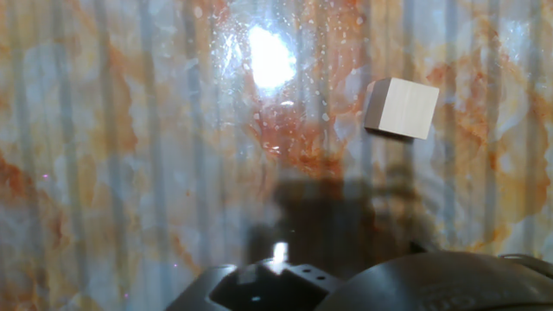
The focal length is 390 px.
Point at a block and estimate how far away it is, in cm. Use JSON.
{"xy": [402, 99], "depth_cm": 37.0}
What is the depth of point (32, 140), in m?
0.41
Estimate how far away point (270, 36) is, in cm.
40.8
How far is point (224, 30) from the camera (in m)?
0.41
